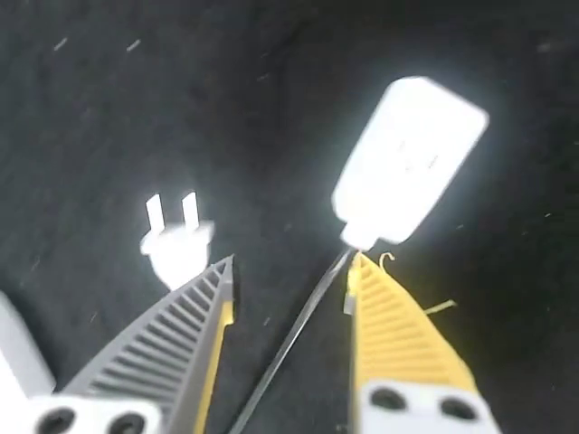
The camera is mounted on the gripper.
> Report the depth value at the spot at (x=195, y=170). Roughly is fine.
16 cm
> Estimate the distance that separates the outlet socket at (x=411, y=162) and the spot at (x=495, y=31). Roughly is fine.
5 cm
> What depth does the camera see the spot at (x=407, y=67) at? Roughly is fine.
15 cm
> Estimate, in the real 3D scene, the distance from the spot at (x=74, y=268) to the spot at (x=21, y=221). Roughly is fine.
3 cm
> does the outlet socket at (x=411, y=162) sit further than 9 cm away from the lens
yes
> Tell me if the spot at (x=495, y=31) is beyond 27 cm from the camera.
no
> If I'm looking through this camera, how far away is the spot at (x=74, y=268)? Roughly is fine.
17 cm
